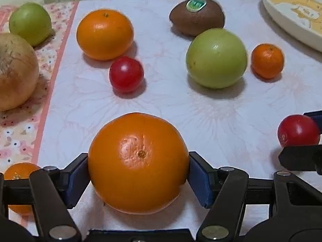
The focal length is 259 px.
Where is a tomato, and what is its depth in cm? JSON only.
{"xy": [298, 130], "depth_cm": 14.8}
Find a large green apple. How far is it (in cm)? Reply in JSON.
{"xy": [216, 58], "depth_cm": 20.4}
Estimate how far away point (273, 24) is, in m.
0.31
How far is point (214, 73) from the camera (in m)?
0.21
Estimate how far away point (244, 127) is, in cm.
20.4
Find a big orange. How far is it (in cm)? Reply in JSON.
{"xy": [138, 163], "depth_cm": 12.0}
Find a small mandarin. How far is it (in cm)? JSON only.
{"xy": [267, 61], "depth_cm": 22.6}
